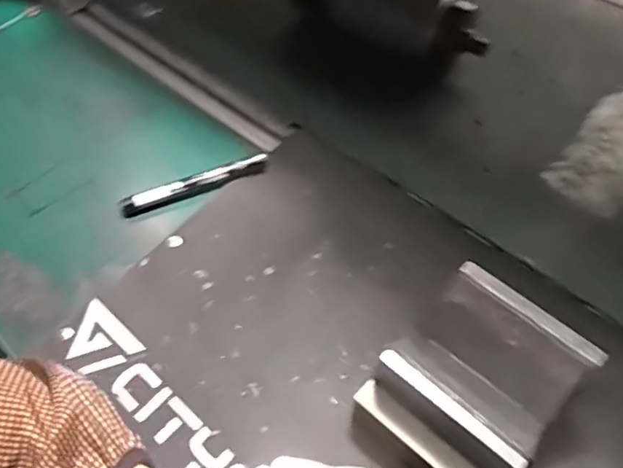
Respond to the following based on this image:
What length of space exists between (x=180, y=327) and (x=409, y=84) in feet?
1.159

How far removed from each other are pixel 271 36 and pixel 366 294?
39.4cm

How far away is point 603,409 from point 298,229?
10.81 inches

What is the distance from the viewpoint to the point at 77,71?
0.626 m

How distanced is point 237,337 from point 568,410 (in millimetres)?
251

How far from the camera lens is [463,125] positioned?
586 mm

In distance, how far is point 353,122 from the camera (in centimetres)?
59.5

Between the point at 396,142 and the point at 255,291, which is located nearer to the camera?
the point at 255,291

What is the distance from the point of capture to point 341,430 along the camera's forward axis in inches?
16.50

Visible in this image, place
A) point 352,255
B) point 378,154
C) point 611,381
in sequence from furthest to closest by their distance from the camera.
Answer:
point 378,154 > point 352,255 > point 611,381

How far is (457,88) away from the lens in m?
0.617

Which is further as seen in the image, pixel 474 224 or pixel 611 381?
pixel 474 224

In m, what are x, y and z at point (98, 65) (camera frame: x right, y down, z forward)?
(-0.240, -0.189, 0.624)

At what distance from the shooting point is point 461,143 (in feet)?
1.873

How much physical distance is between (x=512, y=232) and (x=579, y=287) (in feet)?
0.232

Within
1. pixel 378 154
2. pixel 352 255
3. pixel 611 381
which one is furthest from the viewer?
pixel 378 154

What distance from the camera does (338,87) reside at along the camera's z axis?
0.652m

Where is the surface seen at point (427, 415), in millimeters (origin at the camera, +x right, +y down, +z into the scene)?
(78, 123, 388)

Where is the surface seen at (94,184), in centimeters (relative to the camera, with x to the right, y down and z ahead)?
(-21.8, -5.0, 55.4)

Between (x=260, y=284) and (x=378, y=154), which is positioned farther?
(x=378, y=154)

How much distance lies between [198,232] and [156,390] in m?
0.152

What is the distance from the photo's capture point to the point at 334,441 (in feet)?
1.364

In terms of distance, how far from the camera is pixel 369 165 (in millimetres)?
560
